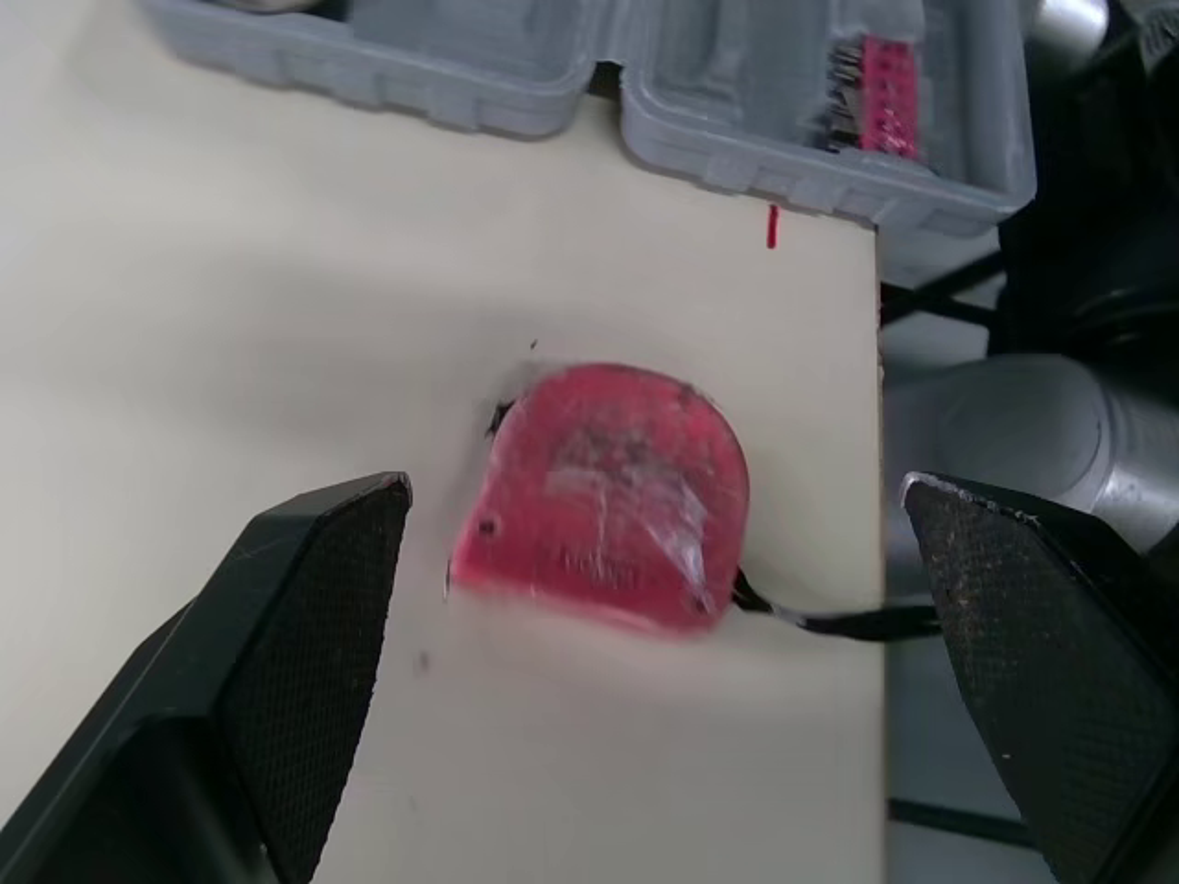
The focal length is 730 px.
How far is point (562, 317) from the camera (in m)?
0.18
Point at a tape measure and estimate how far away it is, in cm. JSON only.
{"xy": [608, 500], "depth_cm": 14.6}
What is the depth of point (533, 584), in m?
0.14
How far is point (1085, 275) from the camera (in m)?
0.30
